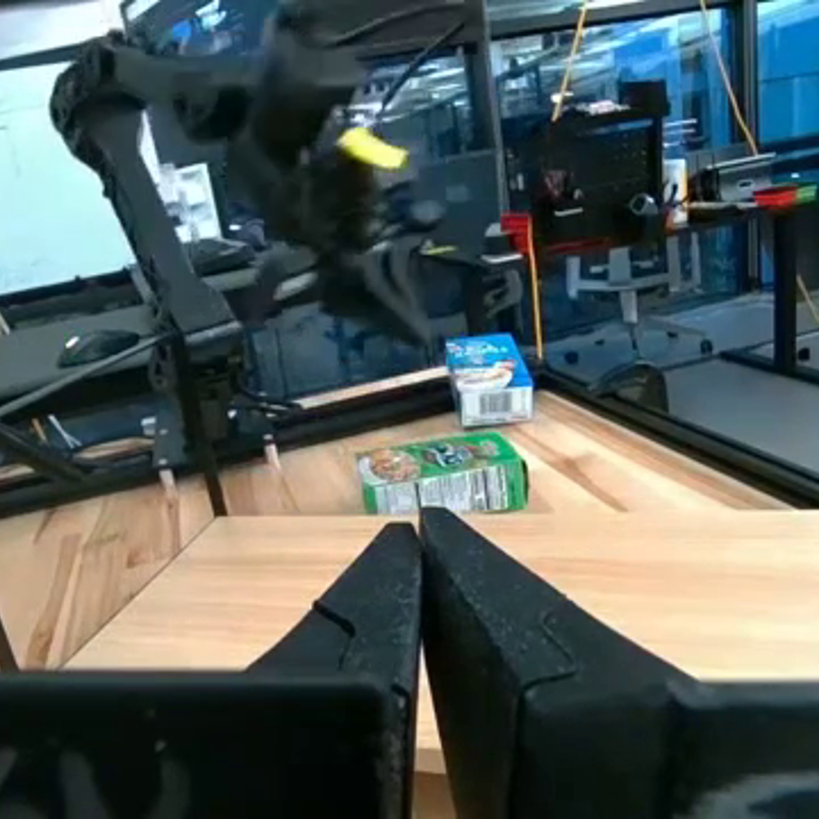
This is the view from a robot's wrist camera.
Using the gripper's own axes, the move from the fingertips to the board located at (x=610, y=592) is 11.4 cm to the right, 15.1 cm down and 21.1 cm forward.
